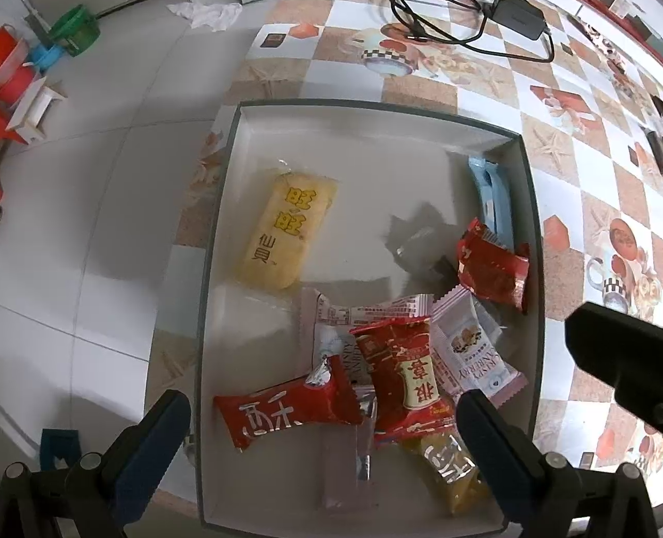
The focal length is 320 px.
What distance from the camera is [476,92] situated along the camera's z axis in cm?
24.2

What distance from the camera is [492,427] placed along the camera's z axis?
0.254 feet

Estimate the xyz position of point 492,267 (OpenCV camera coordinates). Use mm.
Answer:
(100, -3, 181)

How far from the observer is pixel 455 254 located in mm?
209

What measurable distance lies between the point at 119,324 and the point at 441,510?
3.065ft

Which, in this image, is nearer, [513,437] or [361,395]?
[513,437]

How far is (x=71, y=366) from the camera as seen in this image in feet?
2.469

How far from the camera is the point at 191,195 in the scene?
0.725 ft

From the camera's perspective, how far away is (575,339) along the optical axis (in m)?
0.084

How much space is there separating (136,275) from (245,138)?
2.592 feet

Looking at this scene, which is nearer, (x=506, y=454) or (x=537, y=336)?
(x=506, y=454)

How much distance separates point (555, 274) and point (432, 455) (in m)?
0.169

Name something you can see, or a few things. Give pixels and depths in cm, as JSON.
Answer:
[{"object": "yellow rice-cracker pack", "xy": [287, 229], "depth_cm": 19.8}, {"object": "shallow grey tray", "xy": [372, 121], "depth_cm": 21.3}, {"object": "pale blue packet", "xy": [491, 198], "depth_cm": 20.8}, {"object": "red packet", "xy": [405, 374], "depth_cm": 15.7}, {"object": "pink cranberry packet", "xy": [473, 353], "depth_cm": 17.1}, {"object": "red wrapper", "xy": [493, 268], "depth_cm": 18.1}]

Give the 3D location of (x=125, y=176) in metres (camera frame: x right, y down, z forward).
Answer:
(-0.682, -0.329, 0.877)

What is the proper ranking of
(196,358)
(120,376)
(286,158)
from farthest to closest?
(120,376)
(286,158)
(196,358)

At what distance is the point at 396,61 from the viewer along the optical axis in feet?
0.808

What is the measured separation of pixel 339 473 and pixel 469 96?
321 mm

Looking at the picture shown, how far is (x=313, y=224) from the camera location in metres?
0.201
